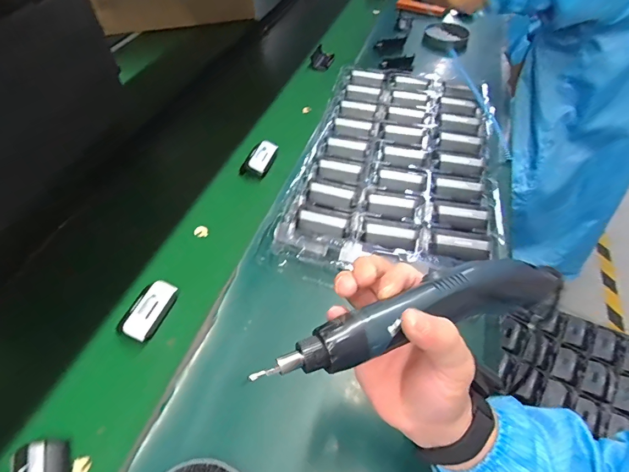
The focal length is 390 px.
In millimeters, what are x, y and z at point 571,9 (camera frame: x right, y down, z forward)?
(418, -369, 633)

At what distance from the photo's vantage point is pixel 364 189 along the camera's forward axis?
1.907ft

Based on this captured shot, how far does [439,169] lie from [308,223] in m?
0.239

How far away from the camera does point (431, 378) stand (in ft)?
0.862

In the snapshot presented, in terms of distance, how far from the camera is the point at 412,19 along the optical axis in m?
1.035

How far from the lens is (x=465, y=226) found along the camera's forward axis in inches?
20.34

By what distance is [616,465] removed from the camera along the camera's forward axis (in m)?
0.332

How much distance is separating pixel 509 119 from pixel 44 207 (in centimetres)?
86.1

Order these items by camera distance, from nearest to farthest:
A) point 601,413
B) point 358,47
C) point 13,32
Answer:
point 13,32
point 601,413
point 358,47

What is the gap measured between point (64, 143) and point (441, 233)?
0.580m

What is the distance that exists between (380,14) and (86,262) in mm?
1039

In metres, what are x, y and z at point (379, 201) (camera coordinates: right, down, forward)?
(0.091, -0.048, 0.545)

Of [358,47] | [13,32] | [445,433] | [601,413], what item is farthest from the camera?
[358,47]

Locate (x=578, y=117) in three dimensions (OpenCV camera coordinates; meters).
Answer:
(0.502, -0.225, 0.740)

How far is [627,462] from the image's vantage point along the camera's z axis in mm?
331

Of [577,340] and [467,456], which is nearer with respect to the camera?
[467,456]

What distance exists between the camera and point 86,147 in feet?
2.087

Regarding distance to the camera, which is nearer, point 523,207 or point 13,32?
point 13,32

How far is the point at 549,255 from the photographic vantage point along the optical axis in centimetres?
91.7

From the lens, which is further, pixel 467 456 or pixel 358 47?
pixel 358 47

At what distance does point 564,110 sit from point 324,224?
22.51 inches

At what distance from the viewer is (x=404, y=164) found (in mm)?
614

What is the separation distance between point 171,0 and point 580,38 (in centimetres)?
104.7
